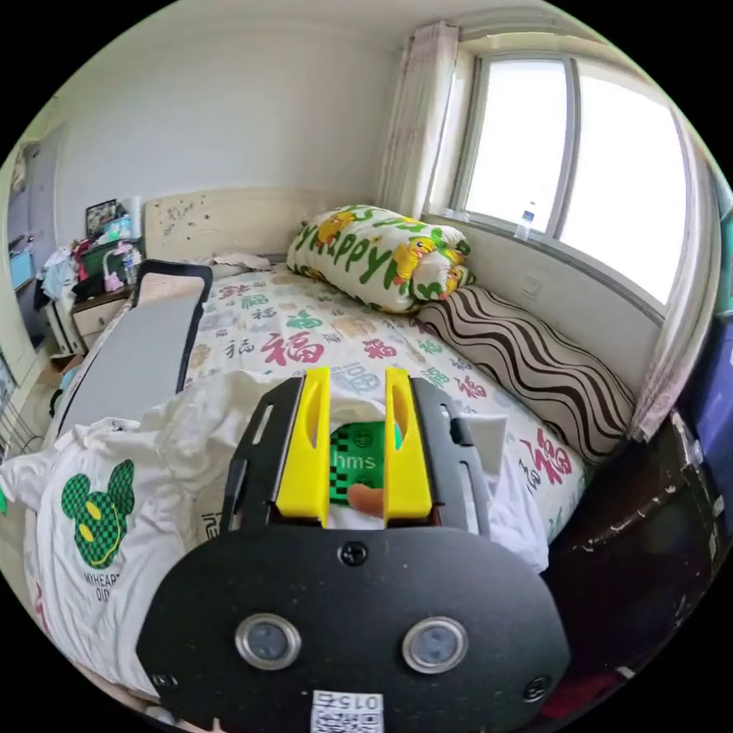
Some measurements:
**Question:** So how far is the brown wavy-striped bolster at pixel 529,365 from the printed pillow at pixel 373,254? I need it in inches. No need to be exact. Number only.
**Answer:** 30

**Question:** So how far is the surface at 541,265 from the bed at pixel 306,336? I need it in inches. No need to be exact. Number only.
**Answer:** 42

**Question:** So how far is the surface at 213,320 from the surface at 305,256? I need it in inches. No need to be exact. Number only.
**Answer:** 28

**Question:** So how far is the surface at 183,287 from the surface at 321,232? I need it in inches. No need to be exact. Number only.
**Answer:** 34

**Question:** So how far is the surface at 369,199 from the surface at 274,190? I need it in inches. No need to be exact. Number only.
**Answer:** 34

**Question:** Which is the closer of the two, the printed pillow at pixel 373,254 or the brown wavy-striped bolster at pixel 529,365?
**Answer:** brown wavy-striped bolster

